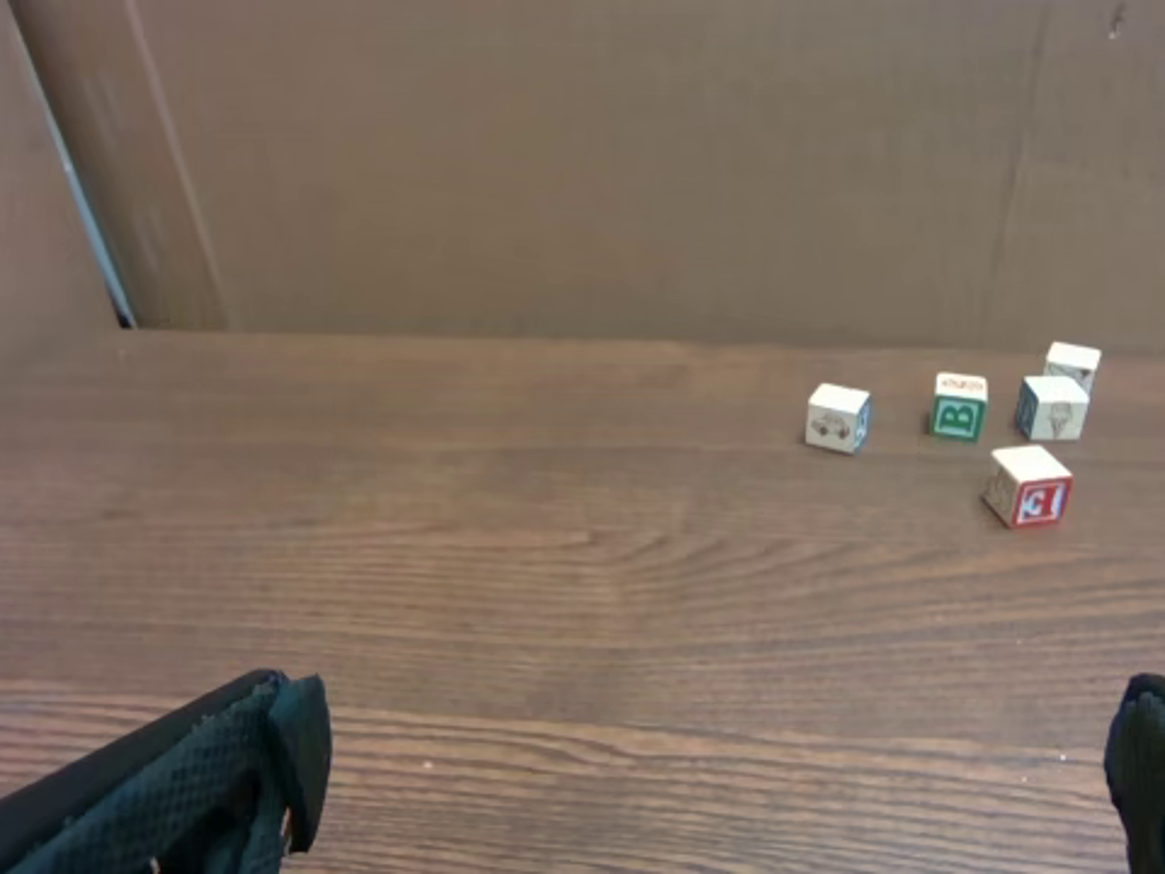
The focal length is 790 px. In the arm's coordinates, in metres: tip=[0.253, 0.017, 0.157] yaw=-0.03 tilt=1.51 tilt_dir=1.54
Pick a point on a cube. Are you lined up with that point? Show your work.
Cube: pixel (1030, 484)
Where the gripper would land if lowered straight down: below the picture
Offset right in the picture: about 0.170 m
Offset up in the picture: about 0.267 m
Picture right, in the arm's axes = (cos(yaw), sin(yaw)) = (cos(-0.03), sin(-0.03)) = (1.000, -0.030)
Picture up, in the arm's axes = (-sin(yaw), cos(yaw)) = (0.030, 1.000)
Move = offset right * picture right + offset up * picture up = 0.170 * (1.000, -0.030) + 0.267 * (0.030, 1.000) = (0.178, 0.262) m
Target = tip + move = (0.253, 0.017) + (0.178, 0.262) = (0.431, 0.279) m
Length of the move = sqrt(0.178^2 + 0.262^2) = 0.317 m
Lined up (within 0.02 m)? 0.317 >= 0.02, so no
